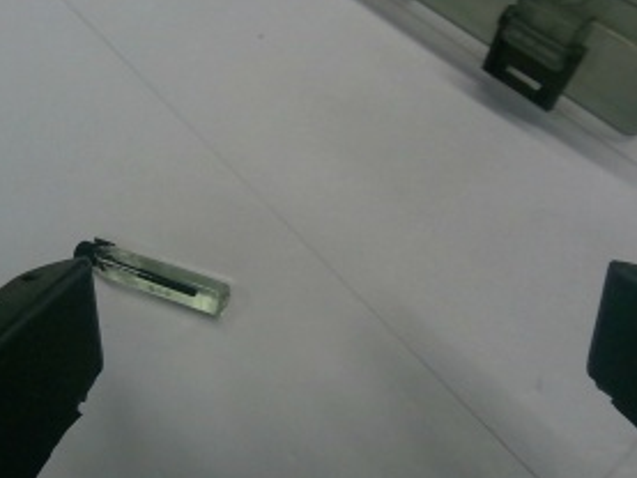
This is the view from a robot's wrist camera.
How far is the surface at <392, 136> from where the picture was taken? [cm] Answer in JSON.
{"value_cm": 17}
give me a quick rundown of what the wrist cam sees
The view is a pale white-grey surface with a thin line running diagonally across it. A small clear item with a dark cap-like end and a dark strip inside lies at the left, next to one of two dark gripper fingers at the edges. Part of a greenish-grey see-through object with a dark latch-like clip shows at the top right.
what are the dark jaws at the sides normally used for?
gripping and picking up objects
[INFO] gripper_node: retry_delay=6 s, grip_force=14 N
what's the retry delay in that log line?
6 s
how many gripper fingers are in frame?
two
